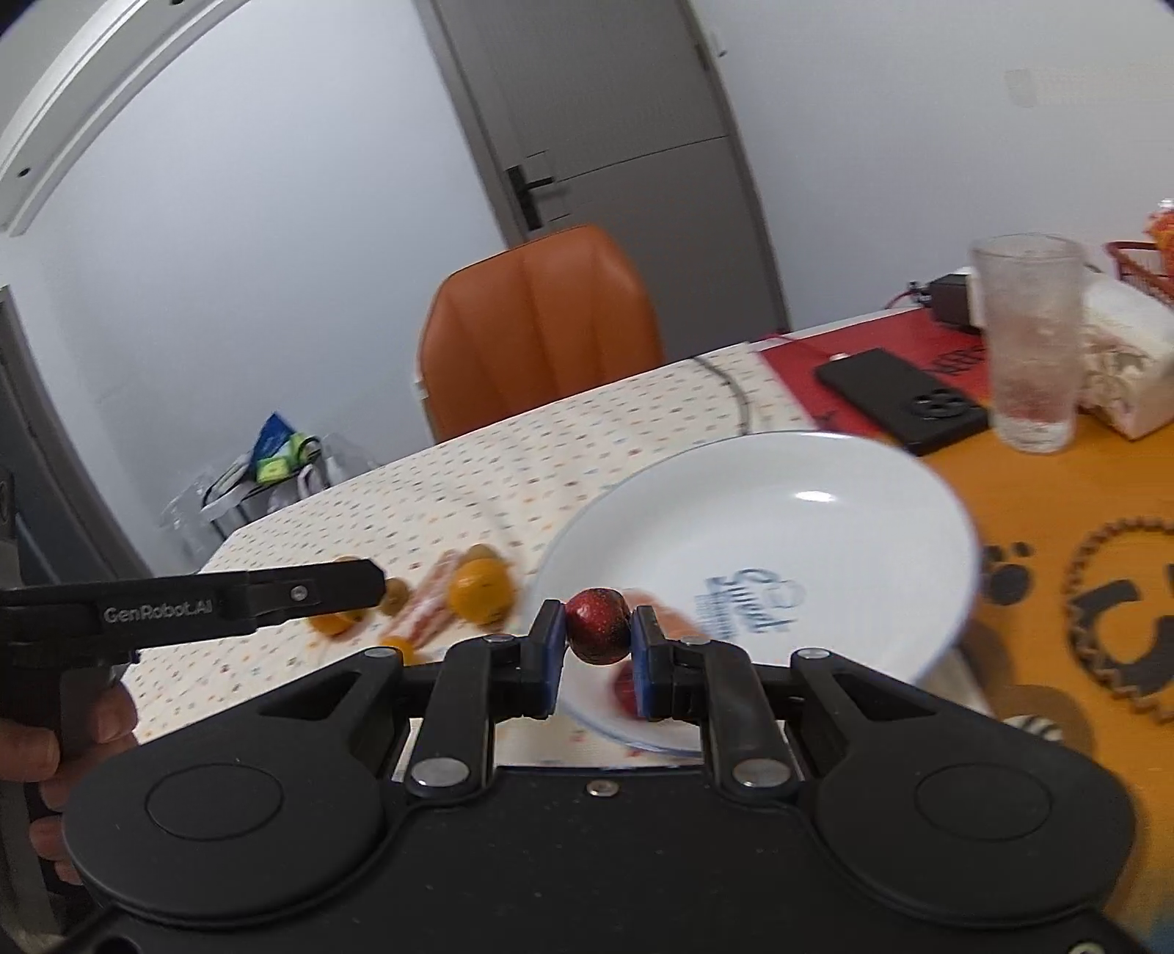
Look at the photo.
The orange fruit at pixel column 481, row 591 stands thirty-six millimetres high.
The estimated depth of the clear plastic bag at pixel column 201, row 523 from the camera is two thousand fifty-eight millimetres.
